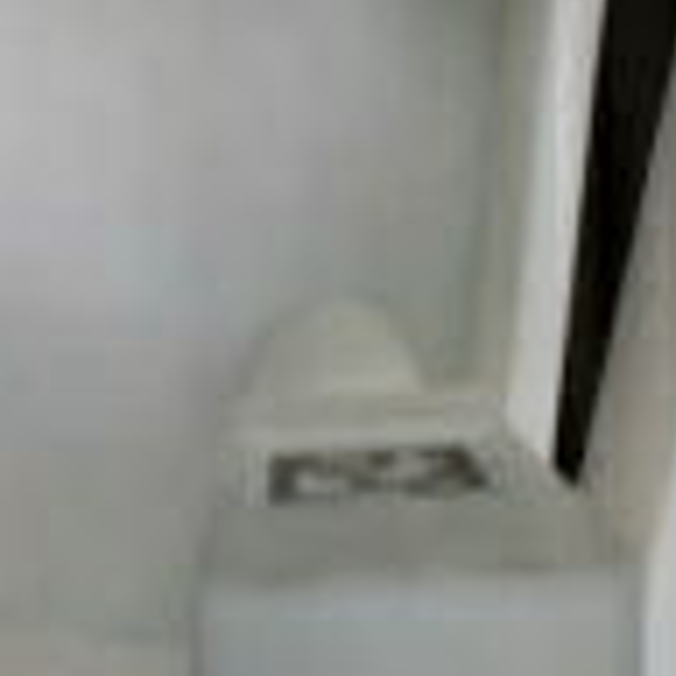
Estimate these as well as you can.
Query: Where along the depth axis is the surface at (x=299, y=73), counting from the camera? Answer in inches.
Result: 6 in from the camera.
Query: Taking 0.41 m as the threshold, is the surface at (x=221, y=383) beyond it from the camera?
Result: No
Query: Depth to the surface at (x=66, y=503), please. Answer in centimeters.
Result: Estimated at 17 cm.
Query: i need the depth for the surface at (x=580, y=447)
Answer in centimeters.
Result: 18 cm or so.
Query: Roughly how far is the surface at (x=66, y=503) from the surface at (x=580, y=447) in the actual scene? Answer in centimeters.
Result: About 8 cm.
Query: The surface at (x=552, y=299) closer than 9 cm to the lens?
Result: No
